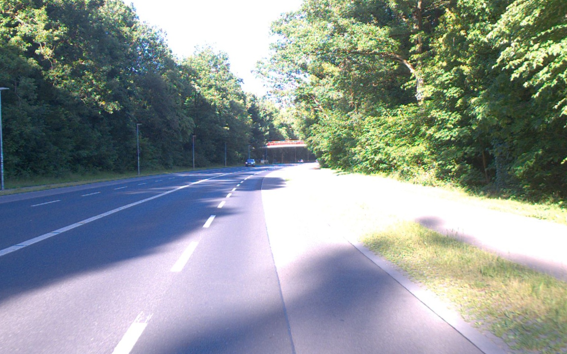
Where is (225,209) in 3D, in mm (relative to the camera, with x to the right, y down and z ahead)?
(-1806, 969, 20121)

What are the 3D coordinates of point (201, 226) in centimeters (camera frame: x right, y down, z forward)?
(-193, 110, 1521)

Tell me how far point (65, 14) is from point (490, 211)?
120 ft

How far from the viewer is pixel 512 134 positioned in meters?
25.0

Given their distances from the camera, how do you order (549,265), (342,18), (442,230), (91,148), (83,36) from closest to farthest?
1. (549,265)
2. (442,230)
3. (342,18)
4. (83,36)
5. (91,148)

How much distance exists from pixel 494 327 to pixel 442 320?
0.59m

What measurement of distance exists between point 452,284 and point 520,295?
3.43ft

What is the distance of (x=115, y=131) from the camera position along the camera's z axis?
70558 mm

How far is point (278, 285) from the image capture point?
320 inches

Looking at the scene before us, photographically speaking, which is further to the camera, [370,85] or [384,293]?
[370,85]

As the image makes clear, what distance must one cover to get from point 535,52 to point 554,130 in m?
9.35

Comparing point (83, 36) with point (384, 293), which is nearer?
point (384, 293)

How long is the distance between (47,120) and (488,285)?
45.4 meters

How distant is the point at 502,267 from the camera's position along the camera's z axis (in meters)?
9.00

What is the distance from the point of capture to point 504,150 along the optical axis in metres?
24.2

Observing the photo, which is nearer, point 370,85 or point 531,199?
point 531,199

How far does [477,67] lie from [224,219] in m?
13.3

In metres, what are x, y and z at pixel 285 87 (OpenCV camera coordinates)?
(0.22, -10.42, 79.32)

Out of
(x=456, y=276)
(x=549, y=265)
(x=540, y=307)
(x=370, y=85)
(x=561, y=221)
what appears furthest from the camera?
(x=370, y=85)

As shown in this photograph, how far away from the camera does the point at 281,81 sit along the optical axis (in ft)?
248

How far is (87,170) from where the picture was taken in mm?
57818

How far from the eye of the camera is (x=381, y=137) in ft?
136

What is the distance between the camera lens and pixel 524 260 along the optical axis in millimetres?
10149
